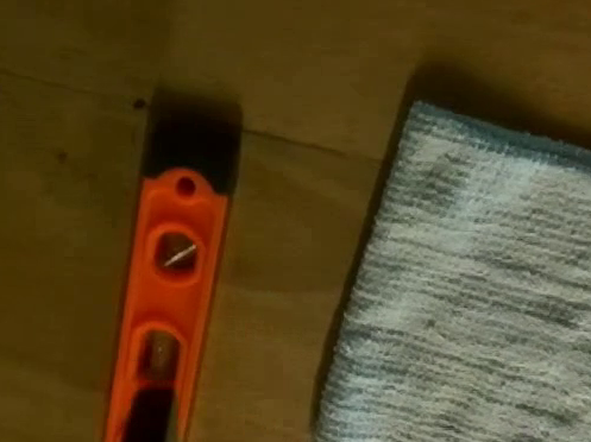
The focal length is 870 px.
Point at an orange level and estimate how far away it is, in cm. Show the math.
Location: (194, 141)
Endpoints: (126, 289), (210, 304)
Span in pixels = sqrt((210 - 126)^2 + (304 - 289)^2) = 85 px
Real span ≈ 4.2 cm
Depth = focal length * real span / span in pixels = 870 * 4.2 / 85 = 43.0 cm
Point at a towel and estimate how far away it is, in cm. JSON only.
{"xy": [585, 278], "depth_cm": 38.6}
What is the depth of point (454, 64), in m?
0.371
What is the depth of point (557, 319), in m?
0.394
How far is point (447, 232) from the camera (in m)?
0.390
